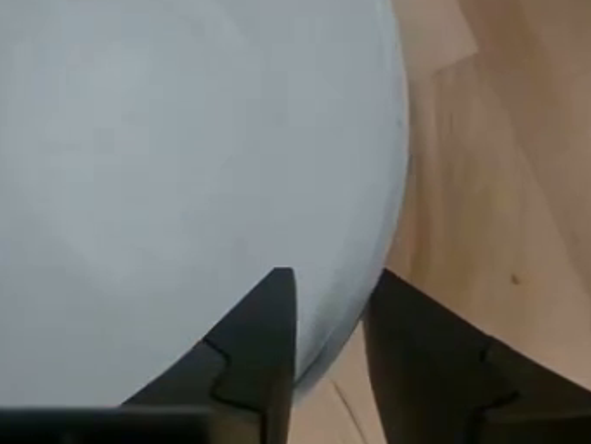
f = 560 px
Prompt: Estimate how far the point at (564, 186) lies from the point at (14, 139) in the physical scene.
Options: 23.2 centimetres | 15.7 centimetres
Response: 15.7 centimetres

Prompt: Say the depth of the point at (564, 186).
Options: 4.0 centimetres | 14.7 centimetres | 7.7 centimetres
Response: 14.7 centimetres

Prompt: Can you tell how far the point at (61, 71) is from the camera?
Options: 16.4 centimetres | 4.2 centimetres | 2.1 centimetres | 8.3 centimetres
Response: 16.4 centimetres

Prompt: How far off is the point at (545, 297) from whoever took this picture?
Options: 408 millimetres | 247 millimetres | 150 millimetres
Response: 150 millimetres

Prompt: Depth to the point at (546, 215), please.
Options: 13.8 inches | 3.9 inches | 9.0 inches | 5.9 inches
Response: 5.9 inches

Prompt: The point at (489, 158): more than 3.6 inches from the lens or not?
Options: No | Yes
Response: Yes

